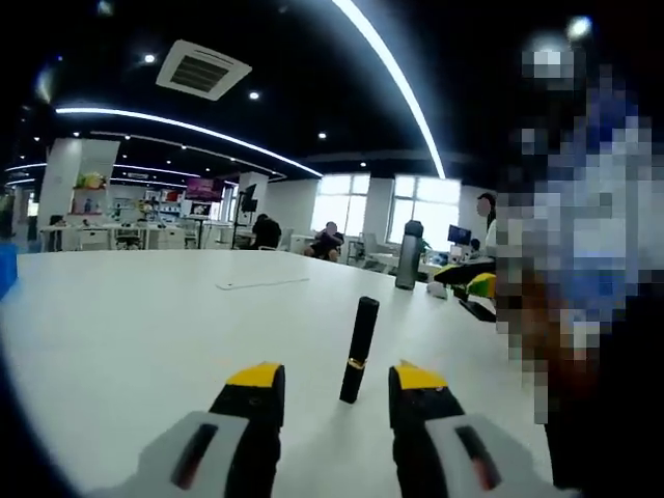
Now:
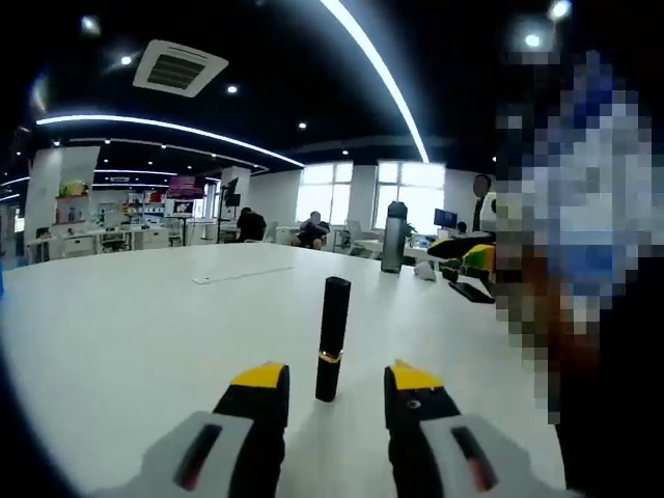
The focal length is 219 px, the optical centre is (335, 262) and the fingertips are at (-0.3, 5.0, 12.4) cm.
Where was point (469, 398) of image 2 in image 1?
[475, 405]
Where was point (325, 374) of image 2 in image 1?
[351, 378]
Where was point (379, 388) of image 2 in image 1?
[385, 389]
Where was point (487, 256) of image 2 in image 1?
[489, 286]
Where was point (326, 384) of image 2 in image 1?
[350, 387]
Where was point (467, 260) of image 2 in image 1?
[470, 290]
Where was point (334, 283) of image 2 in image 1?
[367, 303]
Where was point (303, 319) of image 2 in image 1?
[319, 329]
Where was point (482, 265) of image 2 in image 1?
[485, 293]
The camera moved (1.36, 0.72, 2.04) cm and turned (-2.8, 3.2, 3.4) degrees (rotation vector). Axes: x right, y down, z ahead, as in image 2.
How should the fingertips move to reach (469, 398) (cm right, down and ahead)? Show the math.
In image 1: (475, 405)
Lens distortion: too large to triangulate
Depth ≈ 14.5 cm
Right of the camera ≈ 12.4 cm
Down from the camera ≈ 12.7 cm
Offset = (right, down, depth) - fingertips = (12.4, 12.7, 14.5) - (-0.3, 5.0, 12.4) = (12.7, 7.7, 2.1) cm
If I closed now, would that point be between the fingertips? no
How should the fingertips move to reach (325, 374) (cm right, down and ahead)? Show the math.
In image 1: (351, 378)
Lens distortion: too large to triangulate
Depth ≈ 14.6 cm
Right of the camera ≈ -0.8 cm
Down from the camera ≈ 8.2 cm
Offset = (right, down, depth) - fingertips = (-0.8, 8.2, 14.6) - (-0.3, 5.0, 12.4) = (-0.5, 3.2, 2.2) cm
If I closed now, would that point be between the fingertips? no
